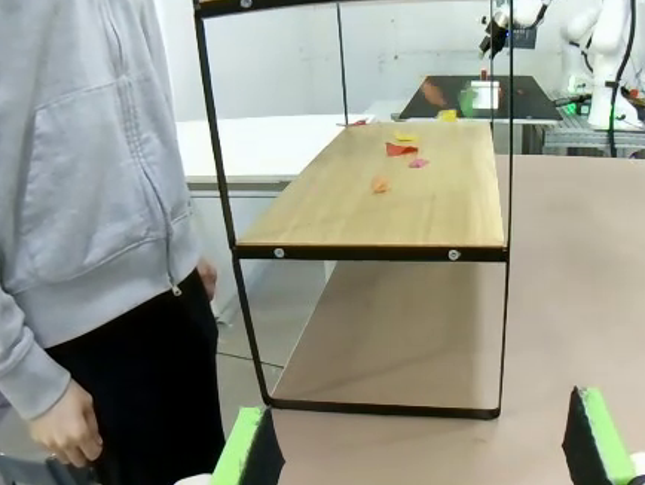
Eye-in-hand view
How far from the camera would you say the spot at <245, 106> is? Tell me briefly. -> 260 cm.
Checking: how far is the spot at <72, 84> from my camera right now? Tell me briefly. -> 52 cm, roughly.
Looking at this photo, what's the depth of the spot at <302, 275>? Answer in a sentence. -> It's about 244 cm away.
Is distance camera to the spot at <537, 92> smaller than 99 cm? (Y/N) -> N
